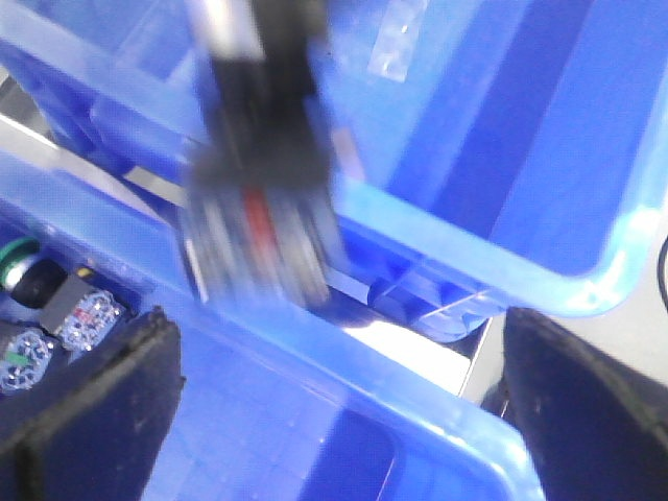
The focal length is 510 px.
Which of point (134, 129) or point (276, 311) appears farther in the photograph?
point (134, 129)

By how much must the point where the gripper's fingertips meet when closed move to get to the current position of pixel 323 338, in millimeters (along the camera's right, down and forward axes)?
(-4, 4, 57)

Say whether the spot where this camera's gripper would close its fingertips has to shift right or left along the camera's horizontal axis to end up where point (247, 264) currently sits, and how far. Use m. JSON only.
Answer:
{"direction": "left", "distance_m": 0.025}

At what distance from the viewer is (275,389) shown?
31.7cm

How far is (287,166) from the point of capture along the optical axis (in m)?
0.14

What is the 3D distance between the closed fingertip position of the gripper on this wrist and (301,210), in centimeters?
4.9

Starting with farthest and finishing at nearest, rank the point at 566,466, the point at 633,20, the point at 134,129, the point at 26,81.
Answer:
the point at 633,20, the point at 26,81, the point at 134,129, the point at 566,466

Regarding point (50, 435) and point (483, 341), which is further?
point (483, 341)

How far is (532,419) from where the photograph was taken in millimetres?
103

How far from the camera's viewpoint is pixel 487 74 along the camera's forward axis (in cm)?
39.9

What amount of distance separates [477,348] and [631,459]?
0.26 metres

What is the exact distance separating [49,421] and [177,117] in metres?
0.14

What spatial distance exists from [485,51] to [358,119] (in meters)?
0.12

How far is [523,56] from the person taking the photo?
1.334ft

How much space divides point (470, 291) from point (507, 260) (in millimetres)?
31

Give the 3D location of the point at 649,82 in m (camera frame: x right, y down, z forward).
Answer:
(0.137, -0.064, 0.226)

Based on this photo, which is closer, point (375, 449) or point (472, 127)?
point (375, 449)

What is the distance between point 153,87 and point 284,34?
81 mm

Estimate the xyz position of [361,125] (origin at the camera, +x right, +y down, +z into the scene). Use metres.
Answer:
(0.020, -0.077, 0.379)

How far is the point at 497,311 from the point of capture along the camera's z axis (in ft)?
0.79

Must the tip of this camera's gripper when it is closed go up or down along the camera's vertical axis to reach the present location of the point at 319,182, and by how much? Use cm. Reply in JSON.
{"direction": "up", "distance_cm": 4.6}

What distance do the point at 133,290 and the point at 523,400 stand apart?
26.0cm

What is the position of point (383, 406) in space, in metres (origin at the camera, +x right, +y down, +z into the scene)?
(0.016, 0.058, 0.169)

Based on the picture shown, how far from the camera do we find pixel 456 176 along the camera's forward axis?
14.55 inches

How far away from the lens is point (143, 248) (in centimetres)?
17.7

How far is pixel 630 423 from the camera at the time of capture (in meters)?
0.07

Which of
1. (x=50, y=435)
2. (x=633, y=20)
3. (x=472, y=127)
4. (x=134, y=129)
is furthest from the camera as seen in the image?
(x=472, y=127)
